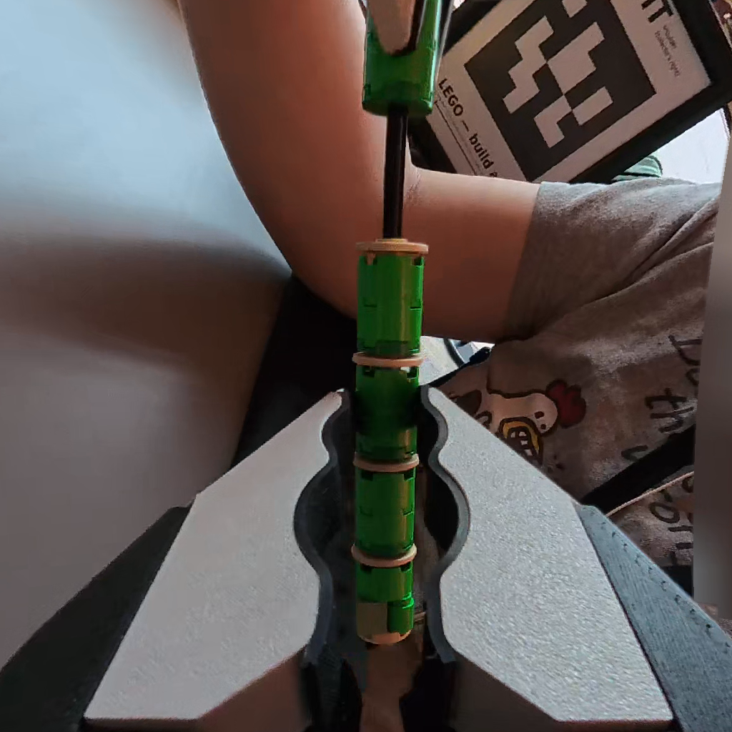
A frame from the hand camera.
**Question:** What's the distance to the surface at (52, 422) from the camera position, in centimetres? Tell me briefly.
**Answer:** From where the picture was taken, the surface at (52, 422) is about 22.4 cm away.

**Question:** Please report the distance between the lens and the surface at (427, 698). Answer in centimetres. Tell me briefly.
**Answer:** The z-distance from the camera to the surface at (427, 698) is 28.8 cm.

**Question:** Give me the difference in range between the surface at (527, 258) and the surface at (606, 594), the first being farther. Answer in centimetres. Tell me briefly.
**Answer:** In this image, the surface at (527, 258) is behind the surface at (606, 594) by roughly 28.2 cm.

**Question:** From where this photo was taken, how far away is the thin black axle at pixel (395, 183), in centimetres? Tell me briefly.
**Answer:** The z-distance from the camera to the thin black axle at pixel (395, 183) is 13.7 cm.

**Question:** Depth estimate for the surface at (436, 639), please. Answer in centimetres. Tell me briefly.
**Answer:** The estimated depth of the surface at (436, 639) from the camera is 6.9 cm.

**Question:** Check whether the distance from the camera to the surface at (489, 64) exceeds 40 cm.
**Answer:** yes

